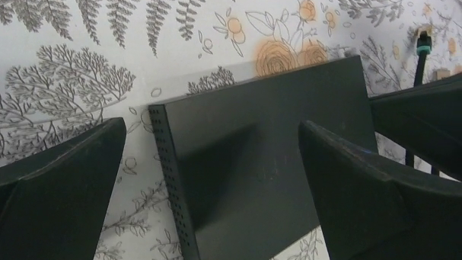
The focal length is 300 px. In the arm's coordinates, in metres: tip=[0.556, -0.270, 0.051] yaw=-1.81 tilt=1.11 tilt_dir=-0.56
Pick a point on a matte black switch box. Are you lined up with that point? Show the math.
Matte black switch box: at (242, 202)
Where the gripper would land if lowered vertically: (207, 126)
Offset right in the image: about 0.023 m
Offset up in the image: about -0.040 m
Image right, in the arm's axes = (cos(yaw), sin(yaw)) = (cos(-1.81), sin(-1.81)) = (-0.237, -0.972)
Image up, in the arm's axes = (-sin(yaw), cos(yaw)) = (0.972, -0.237)
Move = offset right * image right + offset up * image up = 0.023 * (-0.237, -0.972) + (-0.040) * (0.972, -0.237) = (-0.044, -0.013) m
Goal = tip + move = (0.556, -0.270) + (-0.044, -0.013) = (0.512, -0.283) m
Distance to move = sqrt((-0.044)^2 + (-0.013)^2) = 0.046 m
Lined up (within 0.02 m)? 0.046 >= 0.02, so no
